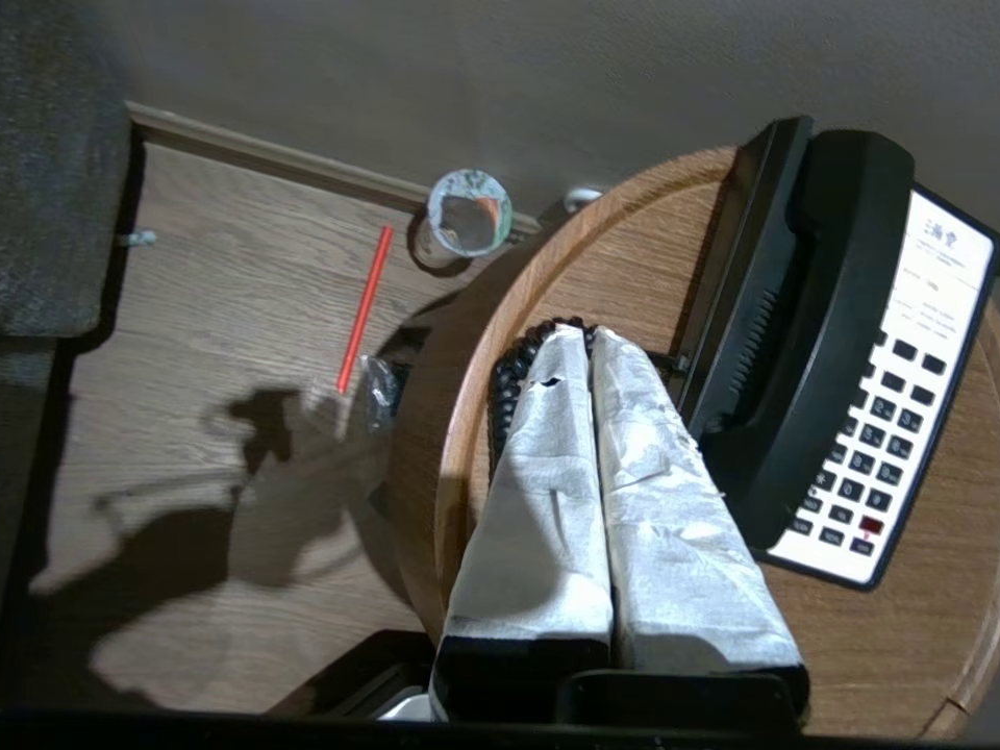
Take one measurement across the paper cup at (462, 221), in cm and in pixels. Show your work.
Actual size ≈ 9.8 cm
Endpoints: (427, 209), (506, 236)
Size in pixels = √((506 - 427)² + (236 - 209)²) = 83 px
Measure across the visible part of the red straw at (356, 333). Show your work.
Actual size ≈ 23.5 cm
Endpoints: (339, 391), (389, 226)
Size in pixels = √((389 - 339)² + (391 - 226)²) = 172 px
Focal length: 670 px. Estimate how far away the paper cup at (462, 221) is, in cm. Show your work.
Depth = focal length × actual size / size in pixels = 670 × 9.8 / 83 = 79.1 cm
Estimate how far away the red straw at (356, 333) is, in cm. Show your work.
Depth = focal length × actual size / size in pixels = 670 × 23.5 / 172 = 91.5 cm
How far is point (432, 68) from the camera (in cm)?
52.5
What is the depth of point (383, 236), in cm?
90.5
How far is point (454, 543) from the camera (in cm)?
32.3
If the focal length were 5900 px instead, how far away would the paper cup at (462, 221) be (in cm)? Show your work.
Depth = focal length × actual size / size in pixels = 5900 × 9.8 / 83 = 696.6 cm
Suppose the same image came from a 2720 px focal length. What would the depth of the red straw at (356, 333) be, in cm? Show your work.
Depth = focal length × actual size / size in pixels = 2720 × 23.5 / 172 = 371.6 cm
